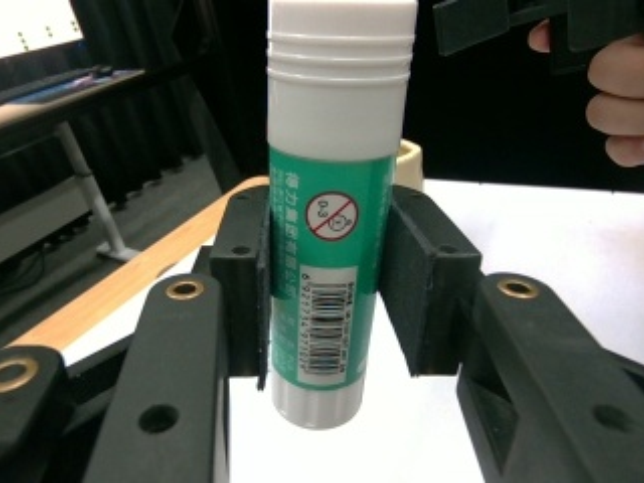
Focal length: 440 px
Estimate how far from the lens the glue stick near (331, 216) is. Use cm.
9.4

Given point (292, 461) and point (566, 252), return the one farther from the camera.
point (566, 252)

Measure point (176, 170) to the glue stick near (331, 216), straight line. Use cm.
287.7

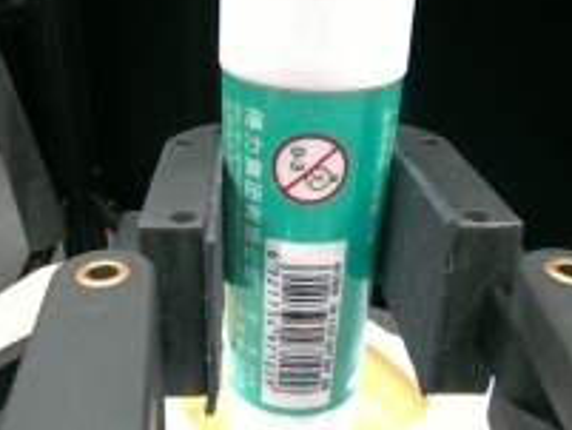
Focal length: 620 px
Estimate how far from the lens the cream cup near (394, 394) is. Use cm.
19.3

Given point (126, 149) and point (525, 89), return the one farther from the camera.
point (126, 149)

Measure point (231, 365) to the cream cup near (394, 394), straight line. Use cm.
8.9

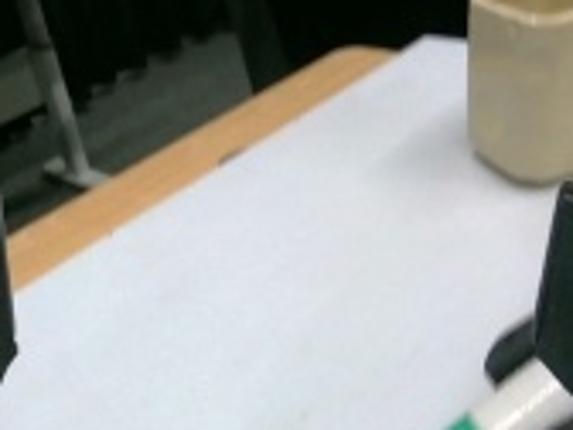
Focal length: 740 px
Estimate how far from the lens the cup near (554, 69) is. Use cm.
44.0

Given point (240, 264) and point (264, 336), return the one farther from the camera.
point (240, 264)

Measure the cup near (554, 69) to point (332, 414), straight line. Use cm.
23.8

